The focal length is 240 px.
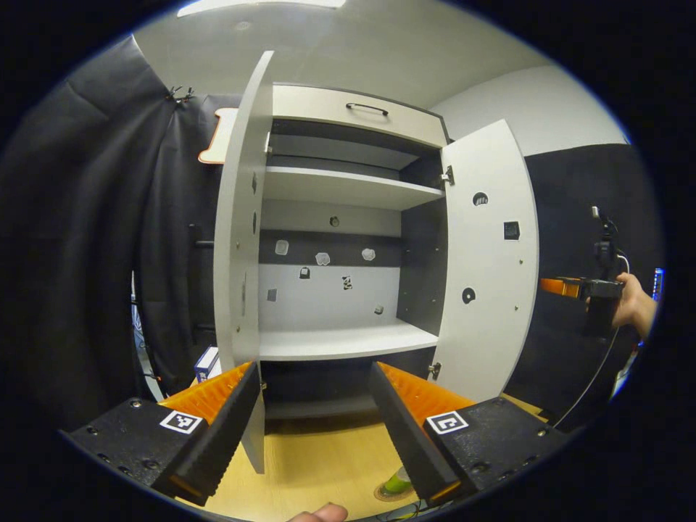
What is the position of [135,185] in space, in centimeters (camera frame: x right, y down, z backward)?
(-63.6, -27.5, -44.5)

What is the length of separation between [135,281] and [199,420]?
787mm

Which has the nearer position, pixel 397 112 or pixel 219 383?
pixel 219 383

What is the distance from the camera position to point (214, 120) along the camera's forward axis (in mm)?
616

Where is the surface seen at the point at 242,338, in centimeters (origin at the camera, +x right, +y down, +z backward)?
(-11.8, 10.1, -23.1)

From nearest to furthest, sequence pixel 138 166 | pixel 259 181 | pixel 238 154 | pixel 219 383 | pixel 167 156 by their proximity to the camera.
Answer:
pixel 219 383 → pixel 238 154 → pixel 259 181 → pixel 138 166 → pixel 167 156

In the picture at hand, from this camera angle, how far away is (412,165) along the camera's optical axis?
70.9cm

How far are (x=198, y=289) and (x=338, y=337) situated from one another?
503mm

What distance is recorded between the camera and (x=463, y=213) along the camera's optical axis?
1.637 ft

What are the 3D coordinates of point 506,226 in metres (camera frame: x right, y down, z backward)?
(0.318, -0.077, -0.378)

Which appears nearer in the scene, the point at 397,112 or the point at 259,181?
the point at 259,181

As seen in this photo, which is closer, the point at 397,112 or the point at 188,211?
the point at 397,112

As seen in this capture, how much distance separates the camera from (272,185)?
21.04 inches

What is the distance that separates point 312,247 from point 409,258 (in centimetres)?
31.7

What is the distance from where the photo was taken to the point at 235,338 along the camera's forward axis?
0.20 metres

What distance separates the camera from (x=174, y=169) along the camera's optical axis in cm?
58.4

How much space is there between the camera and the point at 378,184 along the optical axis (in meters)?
0.53

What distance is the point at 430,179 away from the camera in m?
0.62

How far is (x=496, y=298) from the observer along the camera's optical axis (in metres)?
0.39

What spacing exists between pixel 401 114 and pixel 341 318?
0.74m

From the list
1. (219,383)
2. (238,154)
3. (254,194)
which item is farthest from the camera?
(254,194)

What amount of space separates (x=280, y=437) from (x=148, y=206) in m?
0.92

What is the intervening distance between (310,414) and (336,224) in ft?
2.05
